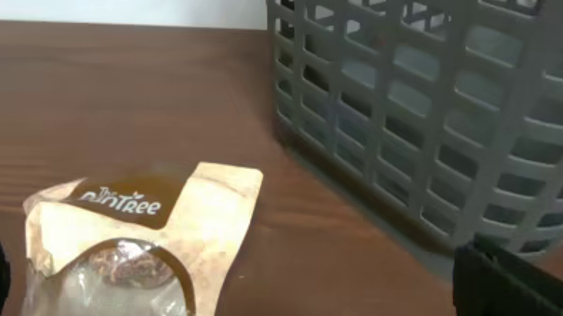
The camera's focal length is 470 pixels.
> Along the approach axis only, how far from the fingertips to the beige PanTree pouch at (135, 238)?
approximately 0.126 meters
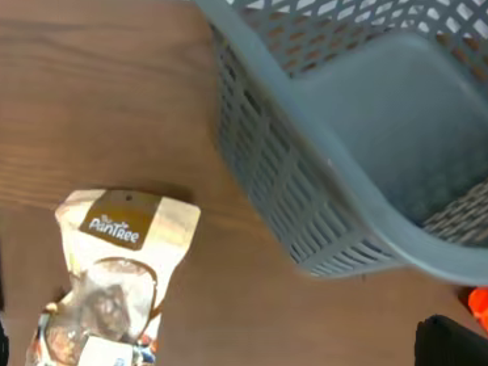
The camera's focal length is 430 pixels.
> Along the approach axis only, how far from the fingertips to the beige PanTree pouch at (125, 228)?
approximately 0.304 meters
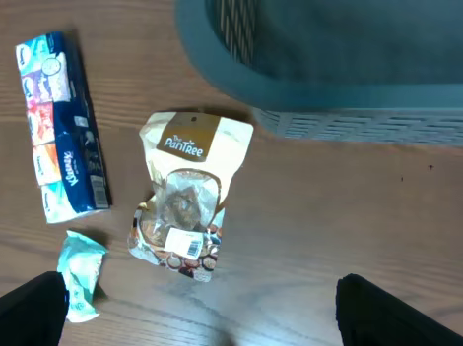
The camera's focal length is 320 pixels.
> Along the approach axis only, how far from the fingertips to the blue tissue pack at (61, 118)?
approximately 0.349 meters
